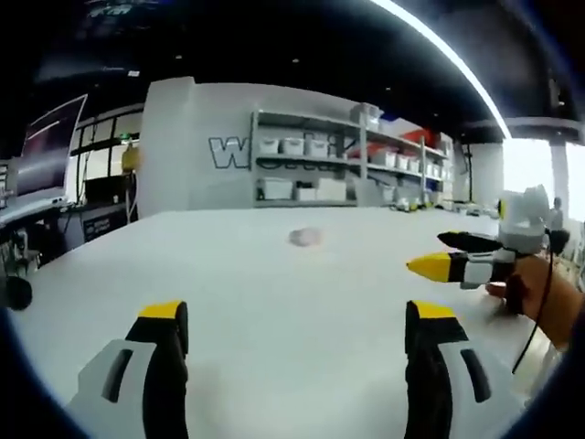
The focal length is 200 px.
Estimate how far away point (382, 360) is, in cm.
11.5
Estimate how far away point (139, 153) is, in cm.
182.1
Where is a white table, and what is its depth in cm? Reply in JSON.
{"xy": [273, 292], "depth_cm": 23.4}
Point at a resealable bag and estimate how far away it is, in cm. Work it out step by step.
Position in the image: (306, 237)
Opposite edges: (289, 240), (321, 234)
Size in the image = √((321 − 289)² + (240 − 234)²) = 33 px
Actual size ≈ 7.6 cm
Depth = focal length × actual size ÷ size in the image = 200 × 7.6 ÷ 33 = 46.1 cm
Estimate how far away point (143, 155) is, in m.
1.96
